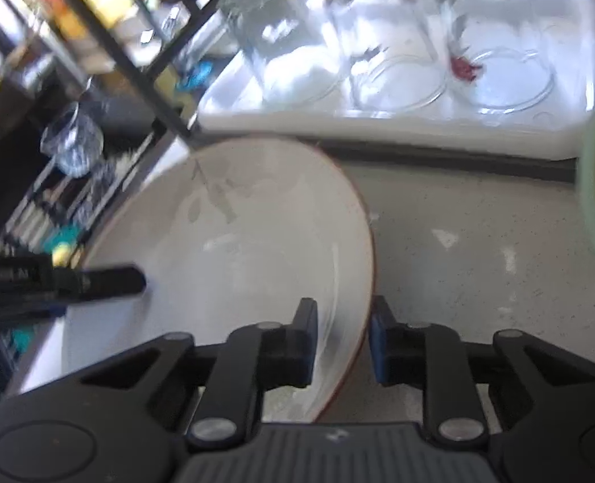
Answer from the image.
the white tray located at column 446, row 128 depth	0.210 m
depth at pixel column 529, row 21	0.201 m
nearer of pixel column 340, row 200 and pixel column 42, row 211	Pixel column 340, row 200
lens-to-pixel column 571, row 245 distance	0.165 m
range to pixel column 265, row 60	0.312 m
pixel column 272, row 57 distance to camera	0.312 m
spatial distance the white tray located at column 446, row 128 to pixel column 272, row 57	0.167 m
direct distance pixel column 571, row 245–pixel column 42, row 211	0.600 m
